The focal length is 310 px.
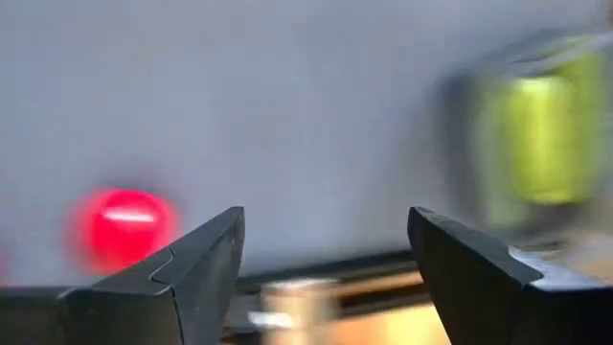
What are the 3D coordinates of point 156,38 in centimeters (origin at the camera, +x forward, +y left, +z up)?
(23.6, 11.5, 10.3)

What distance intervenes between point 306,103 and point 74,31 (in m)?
0.184

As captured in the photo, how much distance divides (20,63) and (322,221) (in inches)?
11.32

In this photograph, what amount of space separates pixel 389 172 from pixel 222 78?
0.607ft

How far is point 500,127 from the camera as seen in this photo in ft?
0.981

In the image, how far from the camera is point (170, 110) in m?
0.262

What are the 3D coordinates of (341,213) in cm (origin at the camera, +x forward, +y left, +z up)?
(33.6, -3.8, -4.4)

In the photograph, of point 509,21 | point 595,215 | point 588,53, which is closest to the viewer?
point 588,53

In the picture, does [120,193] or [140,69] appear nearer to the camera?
[140,69]

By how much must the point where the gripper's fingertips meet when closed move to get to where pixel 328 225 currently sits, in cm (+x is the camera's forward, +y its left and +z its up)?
(23.1, -1.3, -3.9)

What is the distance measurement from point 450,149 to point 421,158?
0.031 m

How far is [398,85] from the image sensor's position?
0.925 ft

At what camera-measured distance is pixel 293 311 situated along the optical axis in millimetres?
349

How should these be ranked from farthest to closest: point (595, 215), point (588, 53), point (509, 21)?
point (595, 215)
point (509, 21)
point (588, 53)

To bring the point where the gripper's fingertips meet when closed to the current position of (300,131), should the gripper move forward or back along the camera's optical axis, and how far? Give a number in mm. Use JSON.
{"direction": "forward", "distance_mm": 179}

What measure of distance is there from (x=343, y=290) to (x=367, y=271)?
38mm

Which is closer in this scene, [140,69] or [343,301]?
[140,69]

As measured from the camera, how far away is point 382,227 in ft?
1.158

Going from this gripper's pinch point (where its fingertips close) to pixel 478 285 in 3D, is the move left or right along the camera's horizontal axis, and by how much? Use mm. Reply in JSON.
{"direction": "right", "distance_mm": 29}

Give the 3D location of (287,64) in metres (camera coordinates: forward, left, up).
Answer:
(0.259, 0.016, 0.090)

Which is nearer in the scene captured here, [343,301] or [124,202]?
[124,202]

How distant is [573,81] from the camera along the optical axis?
248 millimetres

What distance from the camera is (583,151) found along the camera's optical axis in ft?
0.909

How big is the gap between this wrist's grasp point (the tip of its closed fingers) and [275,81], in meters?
0.186

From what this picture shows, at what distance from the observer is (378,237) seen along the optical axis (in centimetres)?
35.9

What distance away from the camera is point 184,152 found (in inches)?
11.04

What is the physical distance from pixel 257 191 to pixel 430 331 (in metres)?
0.337
